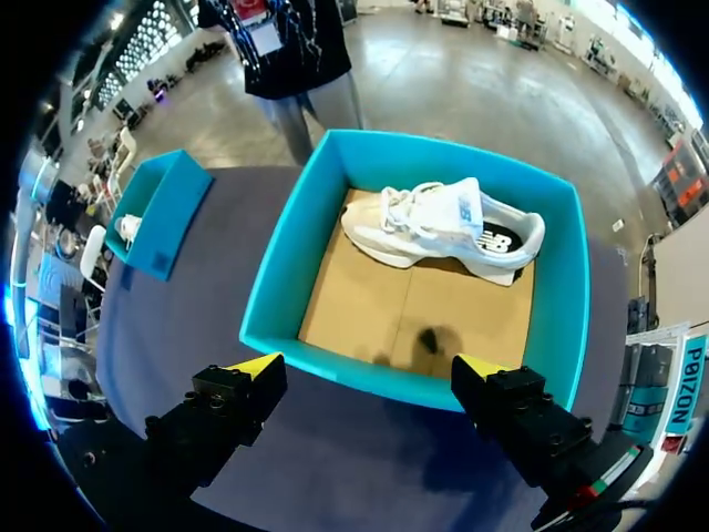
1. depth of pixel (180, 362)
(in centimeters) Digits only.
35.6
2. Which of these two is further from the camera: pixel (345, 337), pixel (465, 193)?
pixel (345, 337)
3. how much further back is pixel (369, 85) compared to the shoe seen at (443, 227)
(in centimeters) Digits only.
149.4
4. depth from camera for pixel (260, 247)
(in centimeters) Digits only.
40.7
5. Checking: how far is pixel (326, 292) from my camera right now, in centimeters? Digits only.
35.8
